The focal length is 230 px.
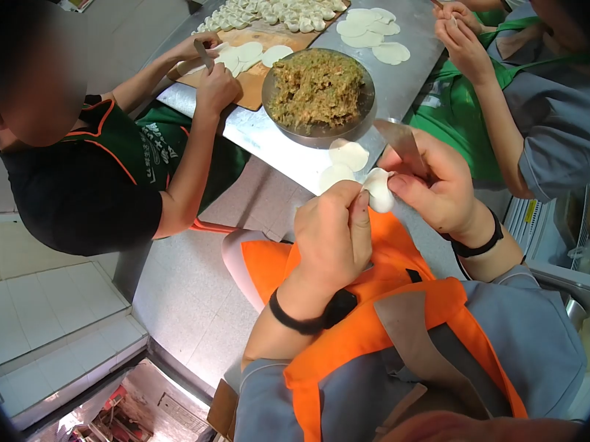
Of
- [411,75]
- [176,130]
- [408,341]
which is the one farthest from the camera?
[176,130]

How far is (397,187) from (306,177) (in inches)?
11.43

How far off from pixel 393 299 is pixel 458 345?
0.102 metres

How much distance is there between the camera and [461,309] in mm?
178

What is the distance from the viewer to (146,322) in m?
1.232

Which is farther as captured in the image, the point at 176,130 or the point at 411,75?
the point at 176,130

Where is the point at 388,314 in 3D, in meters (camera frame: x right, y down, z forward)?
(0.105, 0.105, 0.224)

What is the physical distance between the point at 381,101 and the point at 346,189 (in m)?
0.386

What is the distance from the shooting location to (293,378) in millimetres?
206

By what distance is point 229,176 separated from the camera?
0.678 m

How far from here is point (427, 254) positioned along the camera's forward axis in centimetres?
99.2

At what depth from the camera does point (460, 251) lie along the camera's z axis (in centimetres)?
24.9

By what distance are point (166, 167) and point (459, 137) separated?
0.712 meters

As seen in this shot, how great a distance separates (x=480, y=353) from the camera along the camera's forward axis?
132 mm

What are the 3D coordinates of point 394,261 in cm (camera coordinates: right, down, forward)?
(20.4, 8.1, 42.7)

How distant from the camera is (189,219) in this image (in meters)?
0.438

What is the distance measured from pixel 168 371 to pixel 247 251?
55.36 inches

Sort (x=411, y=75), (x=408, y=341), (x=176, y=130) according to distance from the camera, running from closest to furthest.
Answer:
(x=408, y=341)
(x=411, y=75)
(x=176, y=130)

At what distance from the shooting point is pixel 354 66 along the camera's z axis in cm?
31.6

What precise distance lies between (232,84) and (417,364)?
0.540 metres

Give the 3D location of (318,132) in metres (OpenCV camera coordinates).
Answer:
(0.048, -0.182, 0.437)

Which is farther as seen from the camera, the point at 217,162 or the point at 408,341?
the point at 217,162
